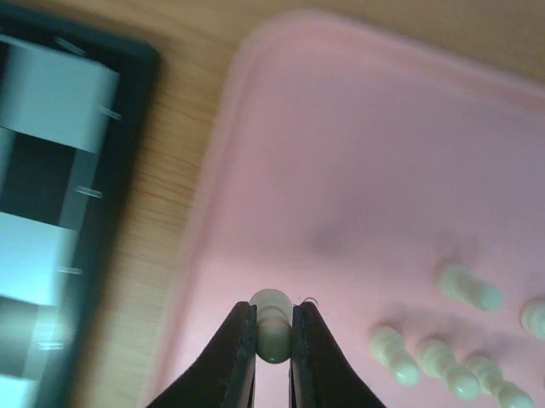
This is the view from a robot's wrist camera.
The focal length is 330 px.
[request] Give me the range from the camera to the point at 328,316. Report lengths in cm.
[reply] 15.1 centimeters
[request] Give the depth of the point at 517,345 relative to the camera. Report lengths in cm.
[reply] 15.7 centimeters
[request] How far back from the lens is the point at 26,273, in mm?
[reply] 129 millimeters
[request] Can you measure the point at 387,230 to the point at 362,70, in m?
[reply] 0.072 meters
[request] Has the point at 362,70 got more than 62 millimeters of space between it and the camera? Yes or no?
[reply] Yes
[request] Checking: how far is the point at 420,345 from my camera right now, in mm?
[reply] 154 millimeters
